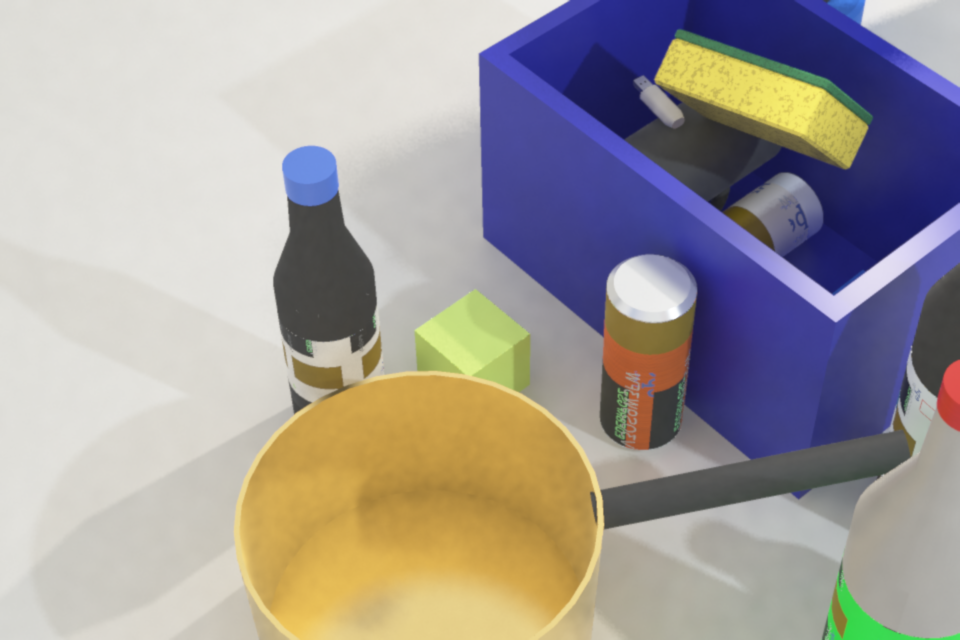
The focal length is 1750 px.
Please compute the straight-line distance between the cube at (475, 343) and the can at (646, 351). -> roughly 12.4 cm
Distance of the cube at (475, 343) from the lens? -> roughly 110.7 cm
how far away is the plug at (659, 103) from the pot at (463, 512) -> roughly 30.2 cm
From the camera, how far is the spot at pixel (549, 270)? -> roughly 118.6 cm
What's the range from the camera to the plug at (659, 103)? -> roughly 115.8 cm
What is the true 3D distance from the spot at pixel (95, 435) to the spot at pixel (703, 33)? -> roughly 50.1 cm
